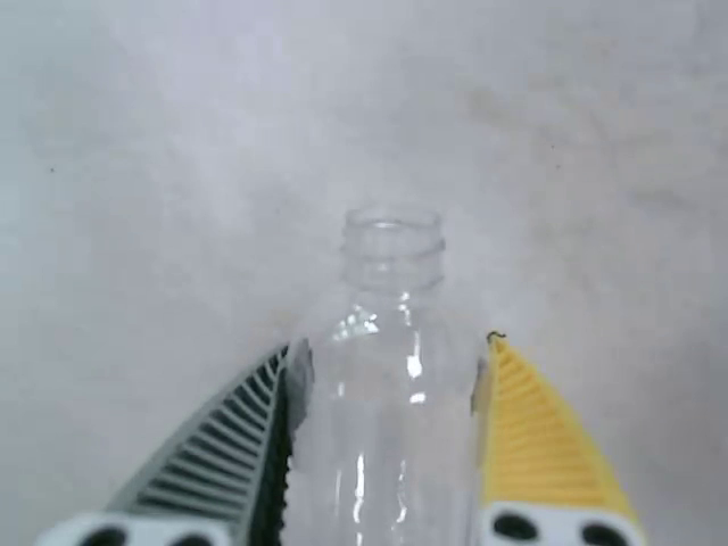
Prompt: Identify whichever of point (503, 445) and point (88, 354) lies farther from the camera.
Response: Point (88, 354)

Prompt: Depth reading at point (209, 40), in cm?
Response: 17.3 cm

Prompt: camera to point (562, 337) distance pls
(Unit: cm)
Response: 15.3 cm

Prompt: How much distance lies between point (503, 445) and point (710, 372), point to point, in cm?
Response: 9.1 cm

Prompt: how far is point (494, 327) from point (487, 259) in real life
(Unit: cm)
Response: 2.1 cm

Prompt: How far is point (710, 372) from where the picture was taken, in cm?
Response: 14.7 cm

Prompt: Need depth of point (487, 259) from the camera. (Unit: cm)
Response: 15.7 cm

Prompt: Work out how far point (494, 327) is from the camera's viewpoint. (Unit: cm)
Response: 15.6 cm

